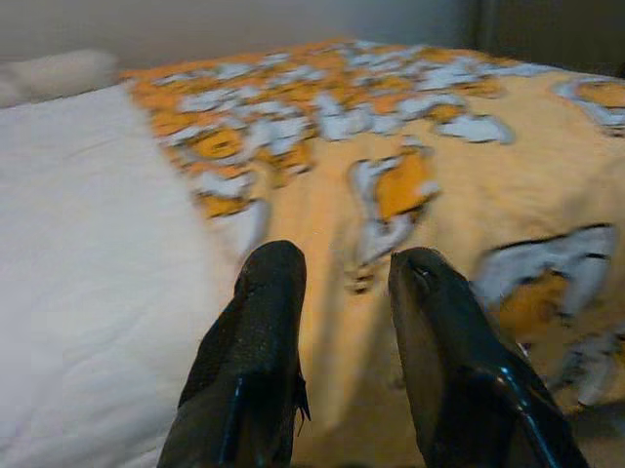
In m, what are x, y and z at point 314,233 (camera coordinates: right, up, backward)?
(-0.001, 0.000, -0.422)

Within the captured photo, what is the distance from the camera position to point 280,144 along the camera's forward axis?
62.8 cm

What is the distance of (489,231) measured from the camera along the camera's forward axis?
449 mm

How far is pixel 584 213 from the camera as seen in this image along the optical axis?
19.48 inches

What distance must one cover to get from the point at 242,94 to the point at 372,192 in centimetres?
57.7

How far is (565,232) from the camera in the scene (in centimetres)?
48.3

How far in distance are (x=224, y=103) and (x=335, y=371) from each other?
2.239 feet

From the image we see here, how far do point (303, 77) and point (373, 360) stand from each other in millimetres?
813

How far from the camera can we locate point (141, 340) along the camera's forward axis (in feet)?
1.19

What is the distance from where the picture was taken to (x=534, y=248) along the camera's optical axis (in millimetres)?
465

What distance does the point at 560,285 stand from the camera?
0.49m

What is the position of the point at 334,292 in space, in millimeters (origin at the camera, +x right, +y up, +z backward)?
(18, -58, -390)

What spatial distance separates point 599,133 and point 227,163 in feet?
1.86

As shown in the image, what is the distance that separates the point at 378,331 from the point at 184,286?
7.95 inches

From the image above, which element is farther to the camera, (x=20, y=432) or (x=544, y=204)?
(x=544, y=204)

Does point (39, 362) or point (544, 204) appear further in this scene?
point (544, 204)

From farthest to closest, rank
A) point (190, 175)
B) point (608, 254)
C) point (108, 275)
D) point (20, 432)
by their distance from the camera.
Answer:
point (190, 175) → point (608, 254) → point (108, 275) → point (20, 432)

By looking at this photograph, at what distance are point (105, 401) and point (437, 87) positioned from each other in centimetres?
79.1

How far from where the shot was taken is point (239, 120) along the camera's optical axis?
756 millimetres

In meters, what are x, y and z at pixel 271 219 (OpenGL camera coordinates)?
(-0.052, 0.016, -0.471)

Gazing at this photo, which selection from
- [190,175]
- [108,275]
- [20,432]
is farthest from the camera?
[190,175]

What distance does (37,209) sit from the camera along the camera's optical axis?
570 millimetres
